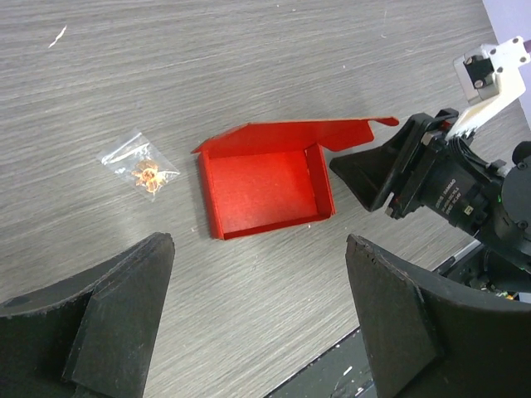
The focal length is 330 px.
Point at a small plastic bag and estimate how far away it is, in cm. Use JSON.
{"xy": [131, 157], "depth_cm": 28.6}
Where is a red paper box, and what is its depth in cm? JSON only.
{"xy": [264, 174], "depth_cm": 34.2}
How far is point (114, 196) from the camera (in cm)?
27.8
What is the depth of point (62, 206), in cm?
26.1
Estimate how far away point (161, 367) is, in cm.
27.6
